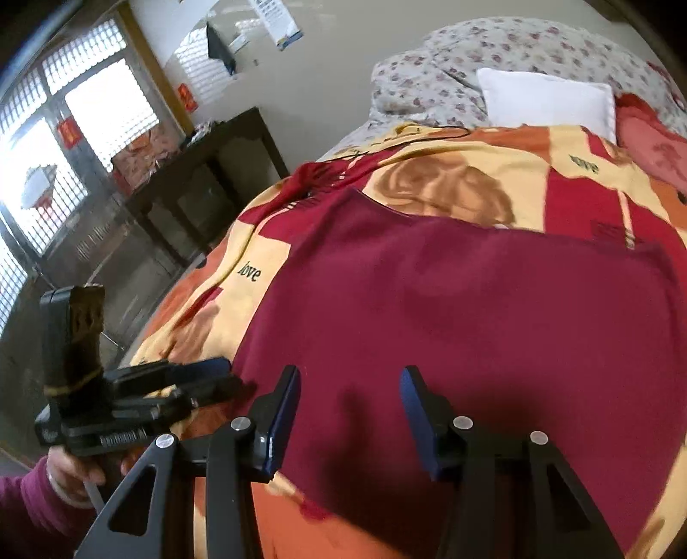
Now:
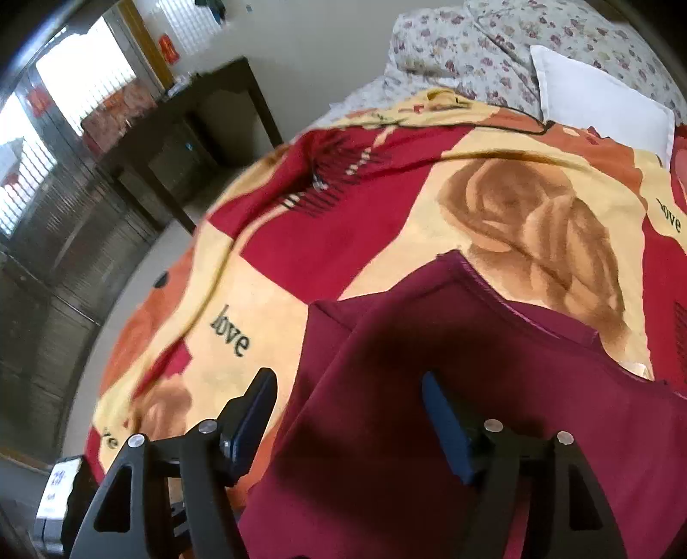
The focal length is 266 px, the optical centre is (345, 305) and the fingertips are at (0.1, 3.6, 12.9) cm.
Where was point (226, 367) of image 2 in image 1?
[244, 287]
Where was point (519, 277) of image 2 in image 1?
[416, 212]
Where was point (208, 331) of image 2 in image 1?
[235, 276]
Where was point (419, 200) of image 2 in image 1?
[363, 190]
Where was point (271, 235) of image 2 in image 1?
[278, 221]
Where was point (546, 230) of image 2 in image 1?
[440, 188]
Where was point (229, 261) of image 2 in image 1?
[252, 239]
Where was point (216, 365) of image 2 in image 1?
[237, 288]
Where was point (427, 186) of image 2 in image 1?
[369, 182]
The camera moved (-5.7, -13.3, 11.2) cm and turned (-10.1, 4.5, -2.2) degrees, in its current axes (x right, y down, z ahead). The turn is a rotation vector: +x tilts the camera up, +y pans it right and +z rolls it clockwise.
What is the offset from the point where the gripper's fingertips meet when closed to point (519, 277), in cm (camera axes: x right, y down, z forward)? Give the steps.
Same point in image 1: (416, 212)
Lens distortion: too large to triangulate
Estimated depth ~ 15.4 cm
Right of the camera ~ 12.0 cm
Down from the camera ~ -1.9 cm
From the fingertips = (right, down, depth) - fingertips = (12.0, -1.9, 15.4) - (0.1, 3.6, 12.9) = (11.9, -5.5, 2.5) cm
Between the fingers? no
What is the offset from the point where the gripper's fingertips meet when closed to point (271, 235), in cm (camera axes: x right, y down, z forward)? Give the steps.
Same point in image 1: (278, 221)
Lens distortion: too large to triangulate
Estimated depth ~ 23.4 cm
Right of the camera ~ -6.9 cm
Down from the camera ~ -6.4 cm
From the fingertips = (right, down, depth) - fingertips = (-6.9, -6.4, 23.4) - (0.1, 3.6, 12.9) = (-7.0, -10.0, 10.5) cm
Between the fingers? no
